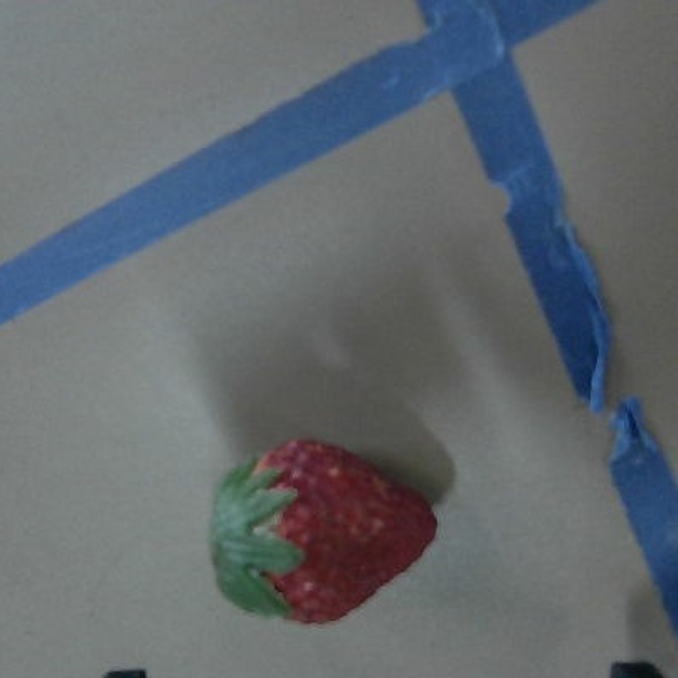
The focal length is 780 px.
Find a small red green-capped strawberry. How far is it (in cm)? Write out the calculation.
Position in the image: (315, 530)
Endpoints: (224, 593), (379, 472)
Size in pixels = √((379 - 224)² + (593 - 472)²) = 197 px
Physical size ≈ 3.6 cm
Depth = focal length · physical size / size in pixels = 780 · 3.6 / 197 = 14.3 cm
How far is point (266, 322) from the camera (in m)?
0.14
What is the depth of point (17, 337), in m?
0.16
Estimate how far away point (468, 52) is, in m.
0.12
